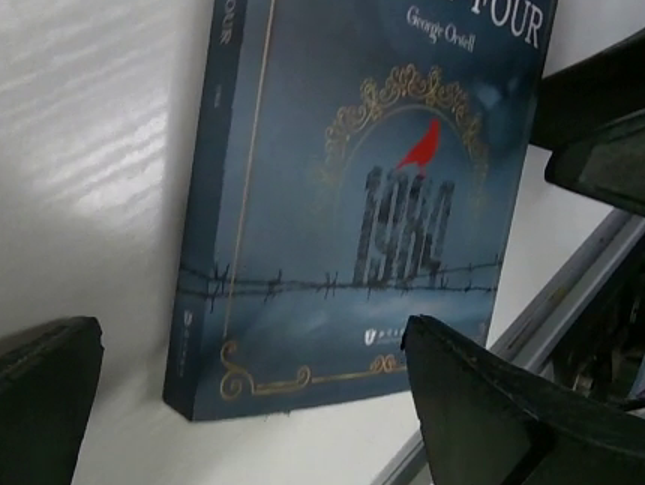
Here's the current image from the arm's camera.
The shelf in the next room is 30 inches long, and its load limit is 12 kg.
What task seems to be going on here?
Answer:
A gripper seems to be reaching to pick up a book from a white surface.
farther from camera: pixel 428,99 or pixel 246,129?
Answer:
Pixel 428,99.
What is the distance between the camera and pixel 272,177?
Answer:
0.156 meters.
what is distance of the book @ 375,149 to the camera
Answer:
0.180 meters.
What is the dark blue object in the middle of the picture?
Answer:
It is a book, with George Orwell's name and 1984 on its cover.
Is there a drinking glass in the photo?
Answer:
No, there is no drinking glass in view.
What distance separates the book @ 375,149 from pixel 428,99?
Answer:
0.027 meters.
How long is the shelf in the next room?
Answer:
30 inches
